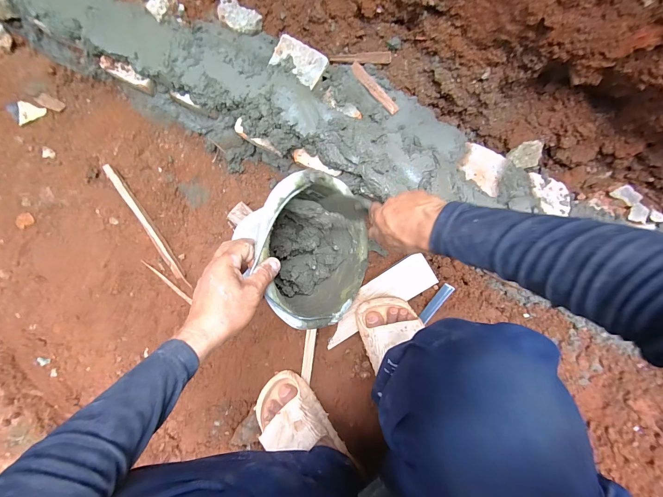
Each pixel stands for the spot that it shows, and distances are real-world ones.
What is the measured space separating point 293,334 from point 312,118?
0.43m

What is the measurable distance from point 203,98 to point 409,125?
40.5 cm

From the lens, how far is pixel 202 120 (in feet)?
2.02

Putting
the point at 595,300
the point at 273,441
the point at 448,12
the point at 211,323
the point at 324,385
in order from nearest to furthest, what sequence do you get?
1. the point at 595,300
2. the point at 211,323
3. the point at 448,12
4. the point at 273,441
5. the point at 324,385

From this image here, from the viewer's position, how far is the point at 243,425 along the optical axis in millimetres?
600

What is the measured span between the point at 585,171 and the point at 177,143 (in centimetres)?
86.8

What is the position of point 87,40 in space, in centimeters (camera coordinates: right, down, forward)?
(-46.3, -39.6, 56.0)

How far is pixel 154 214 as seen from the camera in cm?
63.0

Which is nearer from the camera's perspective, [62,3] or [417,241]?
[417,241]

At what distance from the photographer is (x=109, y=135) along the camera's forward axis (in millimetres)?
632

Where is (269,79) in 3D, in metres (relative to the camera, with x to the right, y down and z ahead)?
(-0.117, -0.320, 0.555)

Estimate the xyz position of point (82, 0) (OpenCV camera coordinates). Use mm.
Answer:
(-476, -474, 562)

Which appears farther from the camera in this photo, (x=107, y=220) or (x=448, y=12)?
(x=107, y=220)

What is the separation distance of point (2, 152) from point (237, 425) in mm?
745

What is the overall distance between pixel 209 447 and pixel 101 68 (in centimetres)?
81.3

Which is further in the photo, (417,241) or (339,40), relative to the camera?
(339,40)

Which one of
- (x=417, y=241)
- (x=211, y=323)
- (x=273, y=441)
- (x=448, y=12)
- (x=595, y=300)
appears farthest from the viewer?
(x=273, y=441)

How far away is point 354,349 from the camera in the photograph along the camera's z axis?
2.071 feet

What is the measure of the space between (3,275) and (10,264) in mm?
27

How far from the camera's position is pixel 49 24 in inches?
21.97

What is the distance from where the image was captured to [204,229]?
637 mm

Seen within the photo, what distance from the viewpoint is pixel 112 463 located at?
0.23 m

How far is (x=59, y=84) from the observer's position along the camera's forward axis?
2.065 feet
